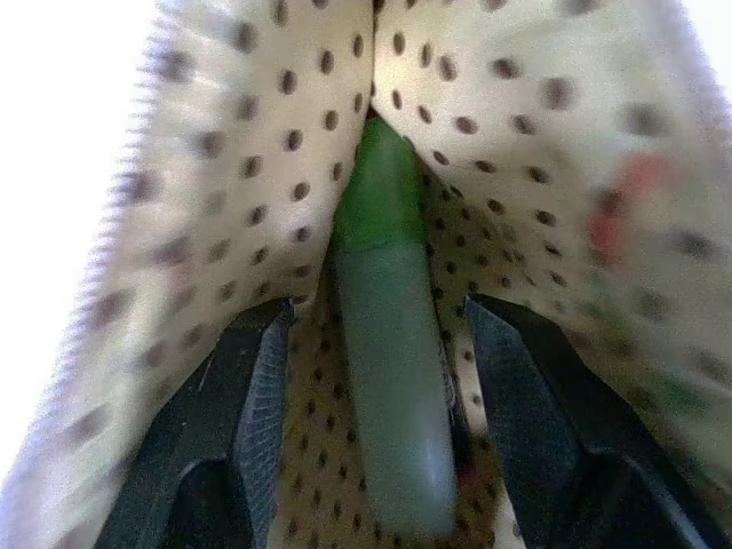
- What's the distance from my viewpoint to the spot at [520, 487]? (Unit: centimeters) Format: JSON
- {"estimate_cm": 7.6}
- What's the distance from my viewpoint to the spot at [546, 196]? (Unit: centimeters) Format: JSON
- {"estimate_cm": 7.8}
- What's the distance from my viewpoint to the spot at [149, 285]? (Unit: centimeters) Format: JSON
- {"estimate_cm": 6.5}
